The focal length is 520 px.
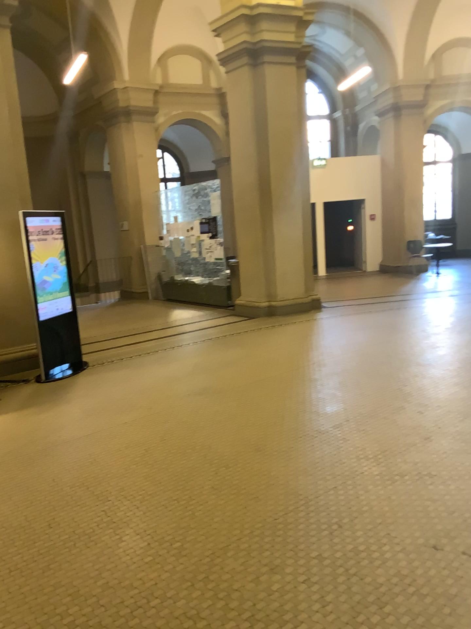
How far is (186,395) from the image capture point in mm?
4785

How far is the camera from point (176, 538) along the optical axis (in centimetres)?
258

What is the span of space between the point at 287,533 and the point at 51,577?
1.12 m

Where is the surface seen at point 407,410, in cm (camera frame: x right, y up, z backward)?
(133, -79, -400)

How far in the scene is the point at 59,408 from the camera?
468 cm

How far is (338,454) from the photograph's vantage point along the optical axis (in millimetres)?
3365

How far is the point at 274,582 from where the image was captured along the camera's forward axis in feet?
7.29

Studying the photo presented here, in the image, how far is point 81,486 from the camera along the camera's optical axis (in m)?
3.19

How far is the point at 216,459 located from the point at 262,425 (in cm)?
64

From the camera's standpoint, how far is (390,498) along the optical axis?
2.80 meters

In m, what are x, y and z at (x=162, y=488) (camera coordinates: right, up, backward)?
(-0.43, -1.08, -3.08)

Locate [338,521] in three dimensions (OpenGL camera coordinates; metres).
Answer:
(0.53, -1.08, -2.63)

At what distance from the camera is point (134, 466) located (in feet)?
11.2

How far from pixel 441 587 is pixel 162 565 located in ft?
3.98

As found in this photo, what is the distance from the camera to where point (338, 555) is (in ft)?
7.78
